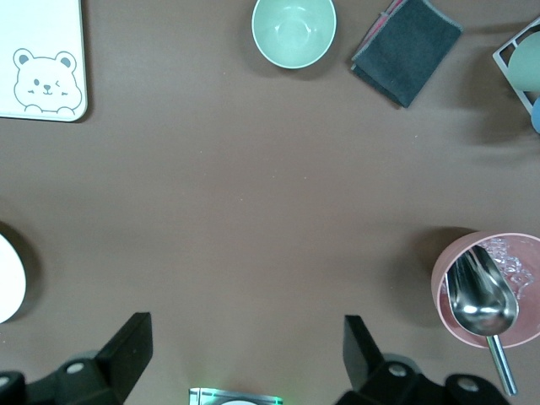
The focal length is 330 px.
Need to know if the point at column 374, row 165 is further from the camera than the point at column 329, row 24. Reply YES or NO. YES
Give the depth of the point at column 145, row 157 relative to the camera. (in cm) Tell me briefly. Depth: 56.6 cm.
How far off is the point at column 83, row 239 from whoever took this picture? (in cm) Tell me briefly. Approximately 60.6 cm.
